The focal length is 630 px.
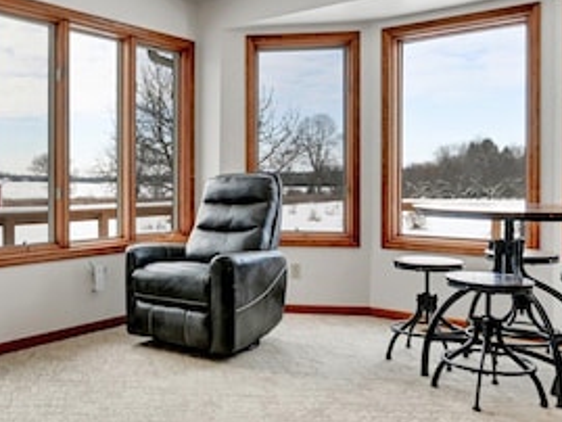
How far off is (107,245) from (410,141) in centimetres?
249

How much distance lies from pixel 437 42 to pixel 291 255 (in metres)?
1.99

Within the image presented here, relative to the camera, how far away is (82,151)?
442 centimetres

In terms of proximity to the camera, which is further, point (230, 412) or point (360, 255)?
point (360, 255)

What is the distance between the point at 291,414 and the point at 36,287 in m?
1.93

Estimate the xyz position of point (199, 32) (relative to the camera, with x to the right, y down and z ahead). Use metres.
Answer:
(-0.71, -1.54, 5.32)

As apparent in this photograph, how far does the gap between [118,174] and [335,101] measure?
74.2 inches

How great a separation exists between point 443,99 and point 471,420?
107 inches

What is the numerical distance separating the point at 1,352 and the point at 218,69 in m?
2.85

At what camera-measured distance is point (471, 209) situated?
3.33 m

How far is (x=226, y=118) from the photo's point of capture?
525 centimetres

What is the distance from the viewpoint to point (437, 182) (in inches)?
203

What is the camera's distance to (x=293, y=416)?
2972 millimetres

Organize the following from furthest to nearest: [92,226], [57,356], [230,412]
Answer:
[92,226] → [57,356] → [230,412]

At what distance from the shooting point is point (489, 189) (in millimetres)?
4988

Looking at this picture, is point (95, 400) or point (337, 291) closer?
point (95, 400)

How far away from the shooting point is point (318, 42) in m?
5.29

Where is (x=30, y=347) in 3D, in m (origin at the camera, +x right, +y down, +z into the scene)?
(-1.61, 0.88, 3.85)

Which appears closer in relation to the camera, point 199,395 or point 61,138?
point 199,395

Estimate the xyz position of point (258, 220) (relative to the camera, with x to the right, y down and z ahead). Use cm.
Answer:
(-18, 6, 433)

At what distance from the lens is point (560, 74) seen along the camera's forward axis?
178 inches

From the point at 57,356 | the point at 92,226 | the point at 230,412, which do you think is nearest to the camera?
the point at 230,412

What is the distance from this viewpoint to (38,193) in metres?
4.08
